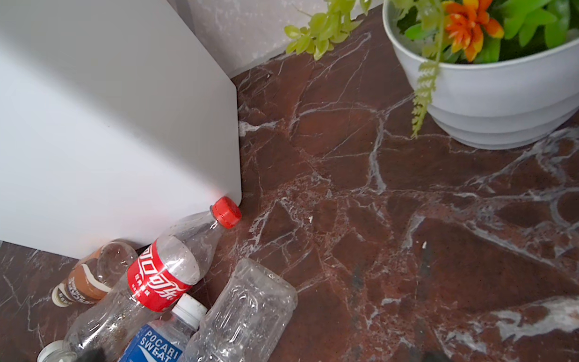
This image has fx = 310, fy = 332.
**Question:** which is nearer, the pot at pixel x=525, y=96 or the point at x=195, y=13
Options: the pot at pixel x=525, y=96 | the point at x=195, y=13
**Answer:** the pot at pixel x=525, y=96

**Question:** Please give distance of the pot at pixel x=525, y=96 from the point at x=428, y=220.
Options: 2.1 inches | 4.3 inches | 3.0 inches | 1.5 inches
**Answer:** 4.3 inches

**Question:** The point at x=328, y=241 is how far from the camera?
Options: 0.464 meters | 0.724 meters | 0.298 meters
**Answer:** 0.298 meters

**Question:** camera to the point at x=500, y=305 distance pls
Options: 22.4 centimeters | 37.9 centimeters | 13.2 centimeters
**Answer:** 22.4 centimeters

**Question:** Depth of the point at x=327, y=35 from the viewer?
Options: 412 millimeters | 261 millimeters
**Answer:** 261 millimeters

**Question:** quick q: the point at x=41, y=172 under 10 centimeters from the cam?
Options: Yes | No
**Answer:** No

